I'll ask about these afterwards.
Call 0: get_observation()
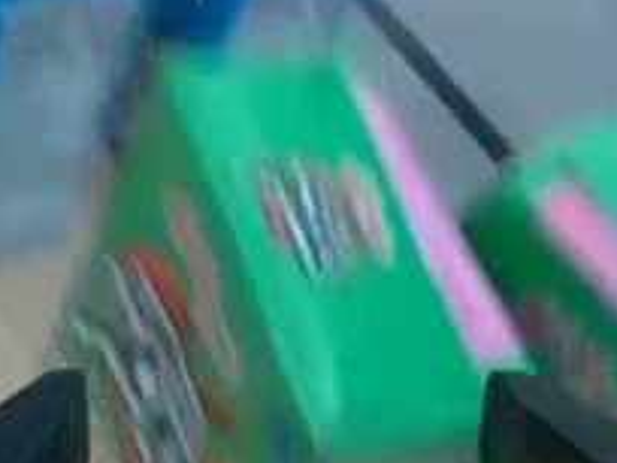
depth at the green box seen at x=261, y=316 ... 14.0 centimeters
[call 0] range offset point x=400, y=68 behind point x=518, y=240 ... 181.2 centimeters
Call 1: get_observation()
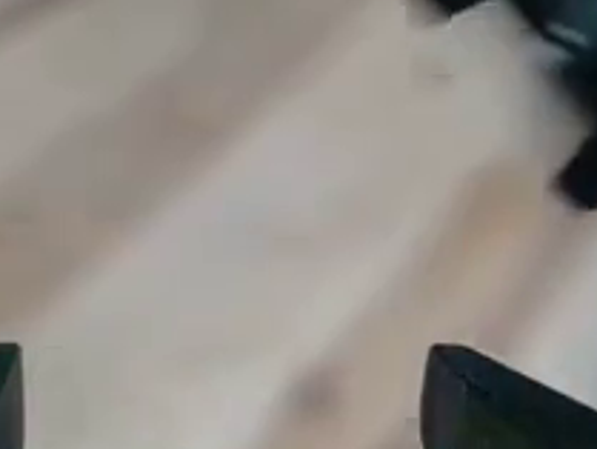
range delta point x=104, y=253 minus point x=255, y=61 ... -8.6 centimeters
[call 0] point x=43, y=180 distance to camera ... 24.8 centimeters
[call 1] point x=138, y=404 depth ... 32.9 centimeters
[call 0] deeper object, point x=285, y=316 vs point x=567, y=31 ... point x=567, y=31
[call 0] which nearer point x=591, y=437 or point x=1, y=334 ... point x=591, y=437
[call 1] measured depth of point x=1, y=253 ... 31.9 centimeters
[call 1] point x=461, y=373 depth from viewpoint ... 9.9 centimeters
